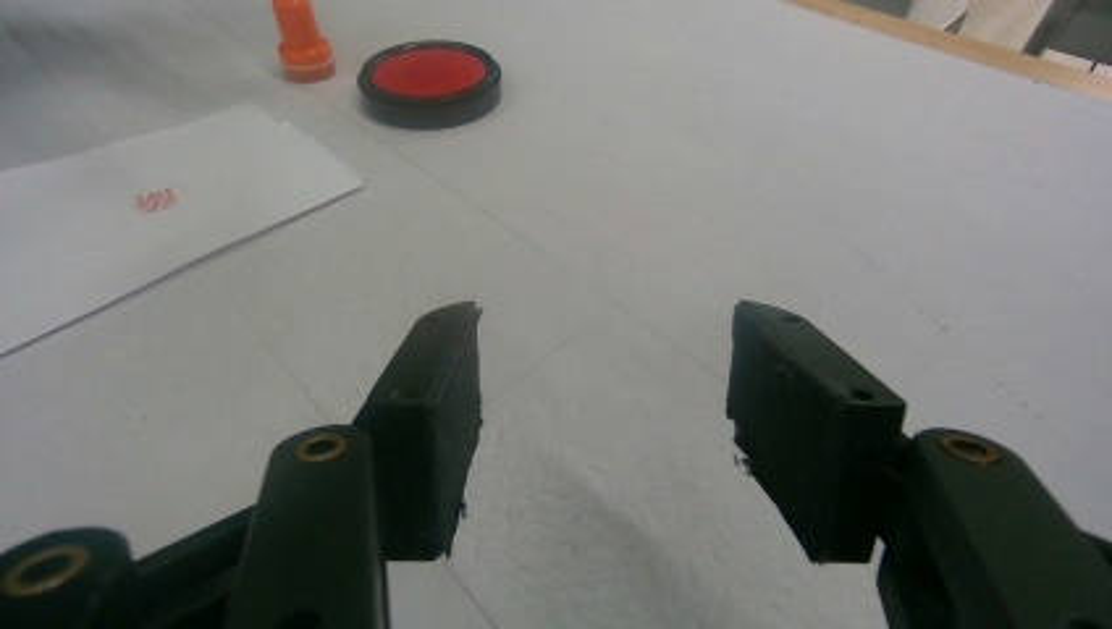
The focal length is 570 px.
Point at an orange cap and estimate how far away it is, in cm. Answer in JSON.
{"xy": [302, 48], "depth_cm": 28.3}
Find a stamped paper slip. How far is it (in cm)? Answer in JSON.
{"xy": [121, 210], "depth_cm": 21.6}
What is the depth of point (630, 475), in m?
0.148
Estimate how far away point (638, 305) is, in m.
0.190
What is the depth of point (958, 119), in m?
0.279
